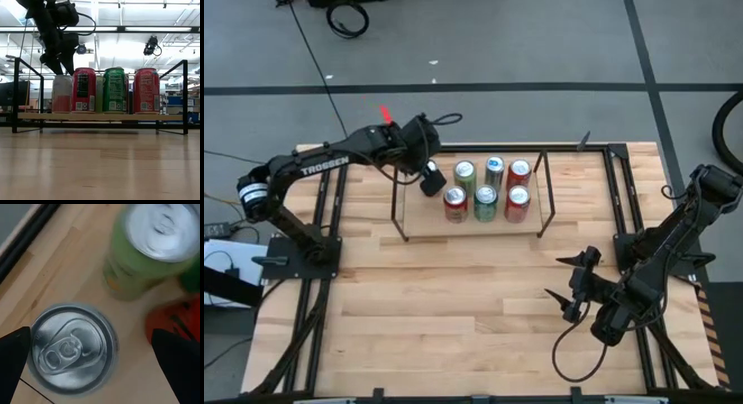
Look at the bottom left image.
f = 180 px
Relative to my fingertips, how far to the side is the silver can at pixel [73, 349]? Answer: Left: 1.2 centimetres.
